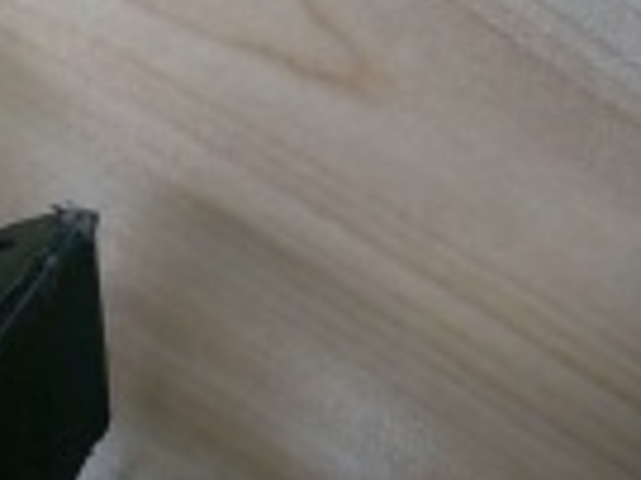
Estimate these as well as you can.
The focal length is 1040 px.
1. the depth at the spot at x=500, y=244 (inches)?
Approximately 4.3 inches.
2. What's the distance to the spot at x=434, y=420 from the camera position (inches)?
Approximately 4.3 inches.
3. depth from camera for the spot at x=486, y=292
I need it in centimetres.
Approximately 10.9 centimetres.
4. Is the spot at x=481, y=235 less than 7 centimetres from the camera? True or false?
False.
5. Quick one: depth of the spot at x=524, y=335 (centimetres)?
Approximately 10.9 centimetres.
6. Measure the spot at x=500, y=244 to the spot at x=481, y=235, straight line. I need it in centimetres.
Approximately 0.2 centimetres.
